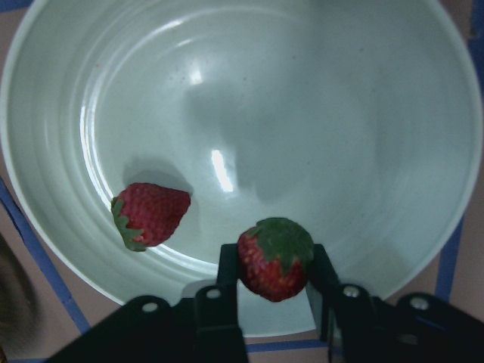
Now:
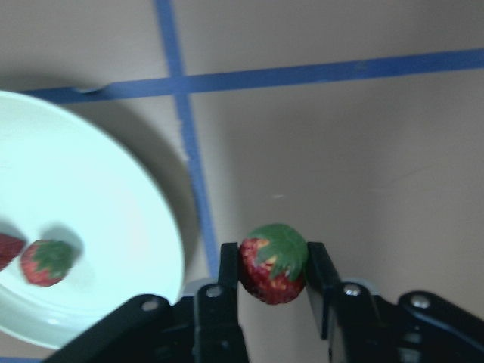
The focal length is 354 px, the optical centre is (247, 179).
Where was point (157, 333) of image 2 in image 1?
on the gripper
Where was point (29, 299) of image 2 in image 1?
[190, 272]
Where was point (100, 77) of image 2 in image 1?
out of view
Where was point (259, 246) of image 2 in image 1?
moved
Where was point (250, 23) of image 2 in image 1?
out of view
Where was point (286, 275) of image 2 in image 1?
moved
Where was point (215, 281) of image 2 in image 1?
on the gripper
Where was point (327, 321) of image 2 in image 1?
on the gripper
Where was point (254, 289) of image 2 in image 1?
moved
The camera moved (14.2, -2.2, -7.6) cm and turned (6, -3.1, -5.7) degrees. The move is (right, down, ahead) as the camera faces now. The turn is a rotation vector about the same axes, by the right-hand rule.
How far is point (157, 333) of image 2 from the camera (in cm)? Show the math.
Match in image 1: it moves with the camera, so can't triangulate
Depth by eye: about 10.0 cm
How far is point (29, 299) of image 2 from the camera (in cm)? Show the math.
Match in image 1: (190, 272)
Lens distortion: small
With the camera's turn undone = (190, 272) rotated by (-6, 3.1, 5.7) degrees = (197, 306)
Disparity in x = 197 - 29 = 168 px
Pixels from centre = 197 - 247 = -50 px
Depth = (focal length * move right - pixels from centre * move ahead) / disparity = (354 * 14.2 - (-50) * (-7.6)) / 168 = (5026.8 - 380) / 168 = 4646.8 / 168 = 27.7 cm
